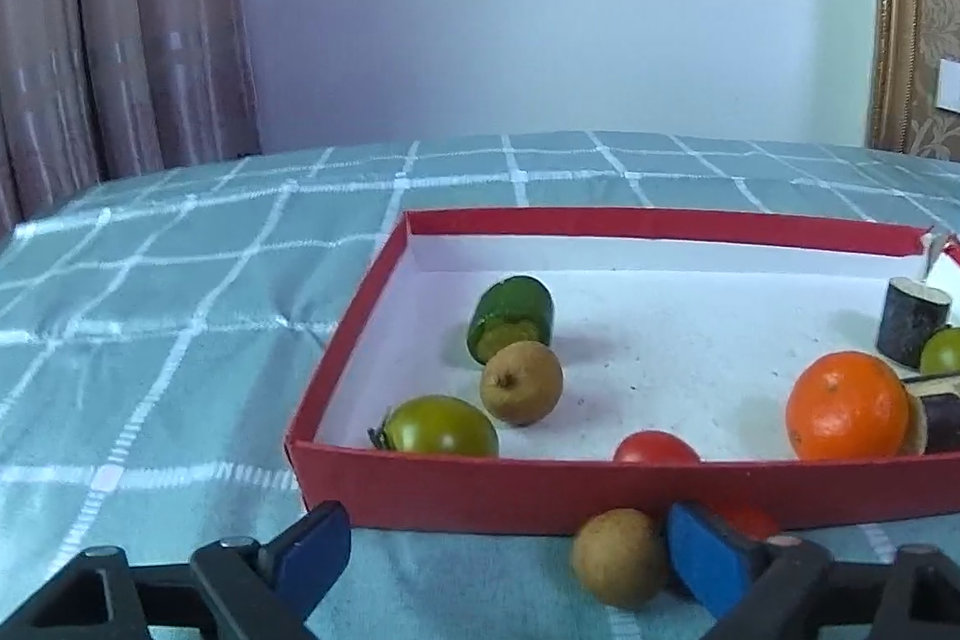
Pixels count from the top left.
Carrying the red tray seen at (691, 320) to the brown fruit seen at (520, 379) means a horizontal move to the left in the frame.
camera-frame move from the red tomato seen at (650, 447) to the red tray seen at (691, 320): 4.4cm right, 4.4cm up and 10.7cm forward
